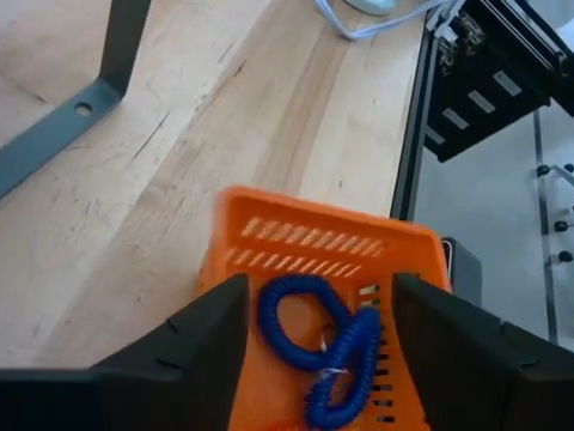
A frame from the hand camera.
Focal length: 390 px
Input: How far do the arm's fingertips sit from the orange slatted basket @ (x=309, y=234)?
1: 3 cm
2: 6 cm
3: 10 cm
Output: 2: 6 cm
